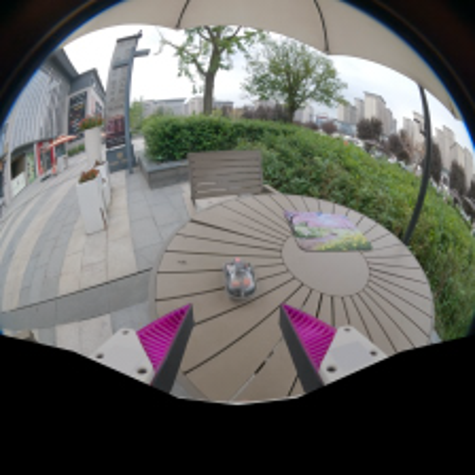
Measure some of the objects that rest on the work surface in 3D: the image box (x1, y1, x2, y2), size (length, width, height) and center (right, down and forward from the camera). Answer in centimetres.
- clear plastic container: [225, 257, 257, 299]; [8.0, 5.5, 2.5]; [0.4, 8.4, 35.2] cm

